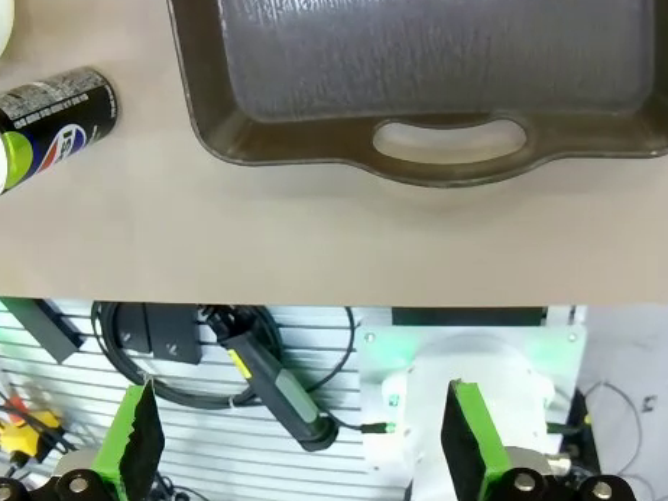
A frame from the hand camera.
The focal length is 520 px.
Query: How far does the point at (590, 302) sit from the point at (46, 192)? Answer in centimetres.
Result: 41.1 cm
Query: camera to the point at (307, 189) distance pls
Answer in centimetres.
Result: Estimated at 33.1 cm.
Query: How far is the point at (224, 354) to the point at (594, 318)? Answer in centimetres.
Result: Around 114.1 cm, point to point.
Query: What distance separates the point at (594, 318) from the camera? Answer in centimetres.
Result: It's 134.6 cm away.
